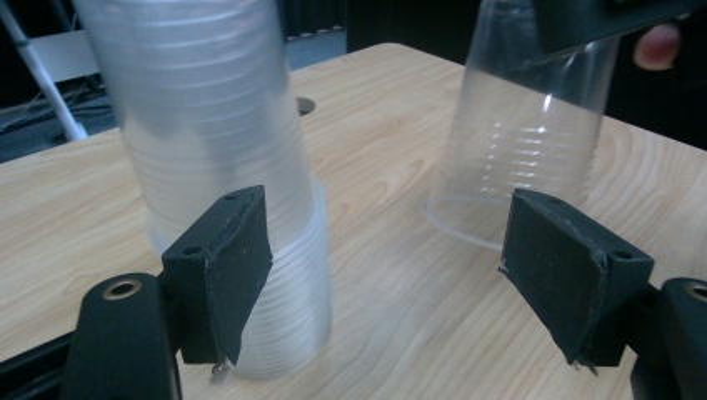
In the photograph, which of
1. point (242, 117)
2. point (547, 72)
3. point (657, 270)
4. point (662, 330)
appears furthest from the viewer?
point (657, 270)

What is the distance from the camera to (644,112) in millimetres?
918

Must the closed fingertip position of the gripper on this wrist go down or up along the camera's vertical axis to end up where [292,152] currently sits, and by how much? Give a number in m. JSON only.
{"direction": "up", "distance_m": 0.025}

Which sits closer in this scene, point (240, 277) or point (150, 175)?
point (240, 277)

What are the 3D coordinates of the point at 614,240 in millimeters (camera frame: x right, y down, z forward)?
(53, 8, 73)

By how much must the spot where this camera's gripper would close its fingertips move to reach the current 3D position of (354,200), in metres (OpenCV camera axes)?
(-0.009, -0.007, 0.178)

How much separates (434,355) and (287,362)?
3.10 inches

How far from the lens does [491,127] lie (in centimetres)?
14.2

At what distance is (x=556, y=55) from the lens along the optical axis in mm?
117

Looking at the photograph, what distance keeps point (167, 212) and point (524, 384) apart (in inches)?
7.37

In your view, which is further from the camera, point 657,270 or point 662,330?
point 657,270

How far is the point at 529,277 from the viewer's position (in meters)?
0.091

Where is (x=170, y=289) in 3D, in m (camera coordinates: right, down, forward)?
(-0.034, 0.017, 0.067)

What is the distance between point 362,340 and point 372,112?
0.268 m

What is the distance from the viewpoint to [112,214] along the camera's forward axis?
279 millimetres

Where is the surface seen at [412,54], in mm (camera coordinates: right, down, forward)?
(88, -219, 541)

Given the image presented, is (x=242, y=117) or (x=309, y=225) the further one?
(x=309, y=225)

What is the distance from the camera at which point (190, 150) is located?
10.6 centimetres

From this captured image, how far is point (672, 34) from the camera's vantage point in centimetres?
14.8

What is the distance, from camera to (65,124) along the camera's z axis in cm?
135.0

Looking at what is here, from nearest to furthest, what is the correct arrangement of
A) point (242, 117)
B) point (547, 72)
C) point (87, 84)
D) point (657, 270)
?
point (242, 117) → point (547, 72) → point (657, 270) → point (87, 84)

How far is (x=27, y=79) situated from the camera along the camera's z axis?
5.238 feet

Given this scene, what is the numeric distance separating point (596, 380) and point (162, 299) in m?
0.216

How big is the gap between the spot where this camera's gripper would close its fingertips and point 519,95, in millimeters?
73

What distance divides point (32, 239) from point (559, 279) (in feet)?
1.083

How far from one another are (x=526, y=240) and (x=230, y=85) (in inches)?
3.48

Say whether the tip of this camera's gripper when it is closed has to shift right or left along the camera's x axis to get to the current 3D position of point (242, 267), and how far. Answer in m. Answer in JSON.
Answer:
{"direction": "left", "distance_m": 0.035}
